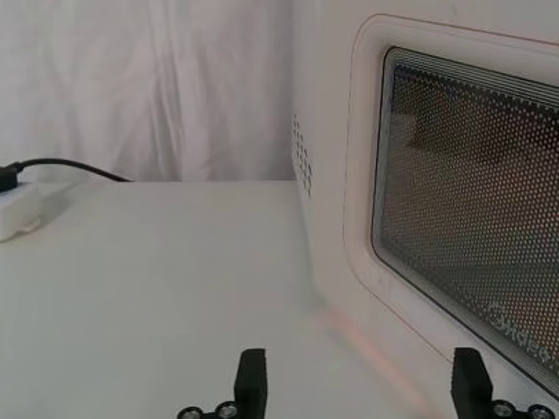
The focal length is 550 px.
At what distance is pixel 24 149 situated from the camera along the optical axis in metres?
0.675

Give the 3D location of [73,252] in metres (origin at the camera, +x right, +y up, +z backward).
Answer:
(-0.173, -0.036, -0.482)

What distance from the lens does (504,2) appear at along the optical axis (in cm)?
19.4

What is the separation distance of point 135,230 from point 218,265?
103mm

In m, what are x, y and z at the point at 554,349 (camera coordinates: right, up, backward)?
(0.106, -0.054, -0.204)

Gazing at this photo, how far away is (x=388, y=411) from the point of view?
311 mm

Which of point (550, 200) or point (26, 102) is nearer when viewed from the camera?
point (550, 200)

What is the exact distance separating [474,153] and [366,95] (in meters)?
0.082

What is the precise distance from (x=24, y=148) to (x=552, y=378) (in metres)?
0.637

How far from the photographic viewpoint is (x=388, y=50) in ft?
0.885

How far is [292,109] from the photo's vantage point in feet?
2.188

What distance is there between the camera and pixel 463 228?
0.798ft

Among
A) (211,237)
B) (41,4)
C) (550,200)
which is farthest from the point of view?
(41,4)

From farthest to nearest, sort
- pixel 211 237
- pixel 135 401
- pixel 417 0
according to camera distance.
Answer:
pixel 211 237 > pixel 135 401 > pixel 417 0

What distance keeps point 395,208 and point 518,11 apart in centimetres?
12.6

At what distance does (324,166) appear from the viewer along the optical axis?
13.62 inches

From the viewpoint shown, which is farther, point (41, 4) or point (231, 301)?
point (41, 4)

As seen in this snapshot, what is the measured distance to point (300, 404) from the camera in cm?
31.8

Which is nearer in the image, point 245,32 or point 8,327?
point 8,327

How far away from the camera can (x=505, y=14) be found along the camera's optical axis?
0.195 meters

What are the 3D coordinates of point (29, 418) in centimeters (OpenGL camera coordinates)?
(-13.5, -11.3, -31.5)

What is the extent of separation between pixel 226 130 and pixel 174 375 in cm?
38.8

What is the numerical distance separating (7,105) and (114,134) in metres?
0.122
